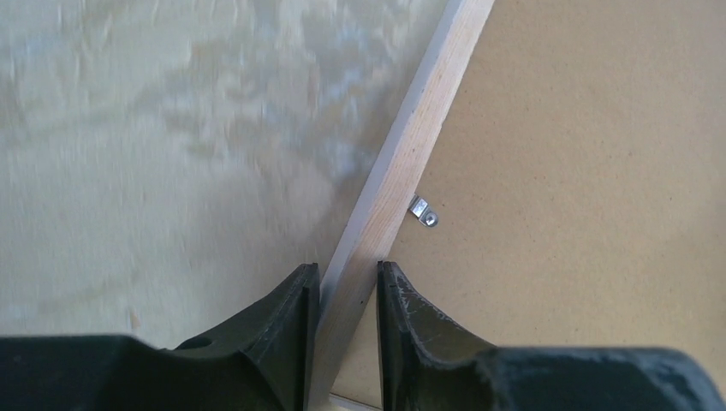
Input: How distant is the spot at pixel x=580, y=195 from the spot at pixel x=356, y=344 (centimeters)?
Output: 14.2 centimeters.
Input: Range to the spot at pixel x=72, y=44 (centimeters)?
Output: 13.0 centimeters.
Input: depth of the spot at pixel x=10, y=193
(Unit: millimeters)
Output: 123 millimeters.
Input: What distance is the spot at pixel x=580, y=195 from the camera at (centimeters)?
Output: 19.7 centimeters.
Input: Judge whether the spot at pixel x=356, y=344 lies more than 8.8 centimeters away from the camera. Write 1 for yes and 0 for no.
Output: 1
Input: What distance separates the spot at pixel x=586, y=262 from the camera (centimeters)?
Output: 19.7 centimeters.
